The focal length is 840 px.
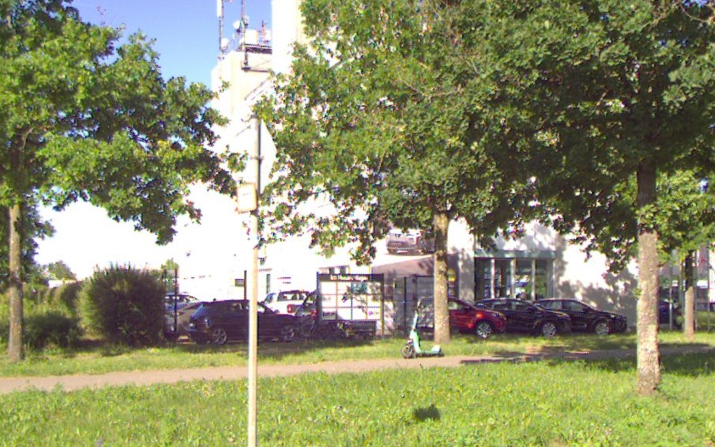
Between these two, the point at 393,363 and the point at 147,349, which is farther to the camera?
the point at 147,349

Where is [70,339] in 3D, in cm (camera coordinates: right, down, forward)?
(-714, 278, 2005)

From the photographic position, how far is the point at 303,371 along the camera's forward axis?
547 inches

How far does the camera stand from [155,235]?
18657 millimetres

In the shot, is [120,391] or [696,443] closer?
[696,443]

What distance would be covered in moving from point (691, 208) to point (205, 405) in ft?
76.9

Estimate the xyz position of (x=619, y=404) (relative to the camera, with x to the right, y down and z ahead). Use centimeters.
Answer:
(326, 219, 1075)

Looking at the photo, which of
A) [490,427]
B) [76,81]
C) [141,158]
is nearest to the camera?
[490,427]

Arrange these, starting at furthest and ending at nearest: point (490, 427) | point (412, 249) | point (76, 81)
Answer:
1. point (412, 249)
2. point (76, 81)
3. point (490, 427)

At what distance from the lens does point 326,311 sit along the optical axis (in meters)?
25.2

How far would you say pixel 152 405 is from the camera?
1016 centimetres

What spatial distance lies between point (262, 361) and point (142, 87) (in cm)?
561

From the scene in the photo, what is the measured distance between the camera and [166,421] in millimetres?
8631

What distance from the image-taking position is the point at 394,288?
1246 inches

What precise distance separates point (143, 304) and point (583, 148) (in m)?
12.3

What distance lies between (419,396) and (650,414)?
3118 mm

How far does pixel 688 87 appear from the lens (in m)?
10.1

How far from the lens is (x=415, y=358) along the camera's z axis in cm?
1808

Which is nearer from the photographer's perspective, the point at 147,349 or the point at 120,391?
the point at 120,391

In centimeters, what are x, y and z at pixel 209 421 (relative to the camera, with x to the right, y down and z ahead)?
(-168, 214, 919)

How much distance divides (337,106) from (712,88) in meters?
11.6

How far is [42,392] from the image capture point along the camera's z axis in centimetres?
1053

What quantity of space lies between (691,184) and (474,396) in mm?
21804
